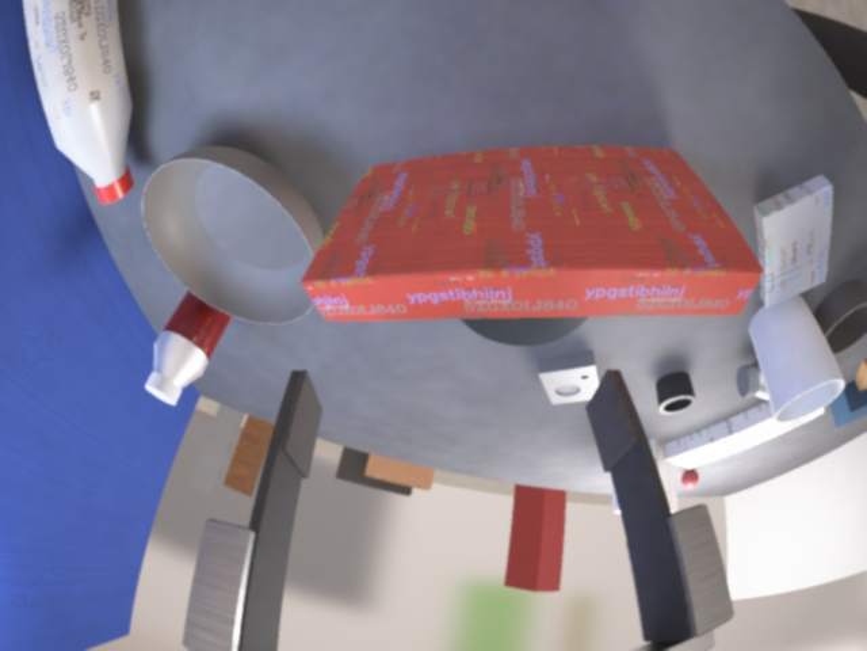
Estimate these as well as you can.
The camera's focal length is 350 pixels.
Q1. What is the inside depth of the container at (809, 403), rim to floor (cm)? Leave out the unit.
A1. 8.0

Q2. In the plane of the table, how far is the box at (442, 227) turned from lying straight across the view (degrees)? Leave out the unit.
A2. 13

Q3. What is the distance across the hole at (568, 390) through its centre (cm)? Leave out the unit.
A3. 2.4

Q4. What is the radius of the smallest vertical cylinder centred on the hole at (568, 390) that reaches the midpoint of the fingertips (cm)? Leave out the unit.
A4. 19.5

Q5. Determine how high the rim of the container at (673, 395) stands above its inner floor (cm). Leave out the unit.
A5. 2.1

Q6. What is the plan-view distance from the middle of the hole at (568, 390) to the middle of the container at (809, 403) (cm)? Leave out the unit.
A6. 20.8

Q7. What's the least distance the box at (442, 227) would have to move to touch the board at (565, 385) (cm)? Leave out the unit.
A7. 15.1

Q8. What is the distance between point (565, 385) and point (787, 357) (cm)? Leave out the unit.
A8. 19.7

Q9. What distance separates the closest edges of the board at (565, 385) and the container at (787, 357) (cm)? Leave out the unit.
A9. 14.6

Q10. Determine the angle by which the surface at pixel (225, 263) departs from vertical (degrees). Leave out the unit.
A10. 51

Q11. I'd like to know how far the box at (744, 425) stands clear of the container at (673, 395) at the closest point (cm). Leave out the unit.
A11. 16.0

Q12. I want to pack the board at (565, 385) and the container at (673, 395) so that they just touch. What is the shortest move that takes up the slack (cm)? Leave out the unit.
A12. 6.1

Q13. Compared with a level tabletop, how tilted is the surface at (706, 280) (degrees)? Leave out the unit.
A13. 0

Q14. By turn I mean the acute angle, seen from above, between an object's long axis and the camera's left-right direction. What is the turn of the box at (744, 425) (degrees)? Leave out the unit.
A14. 60

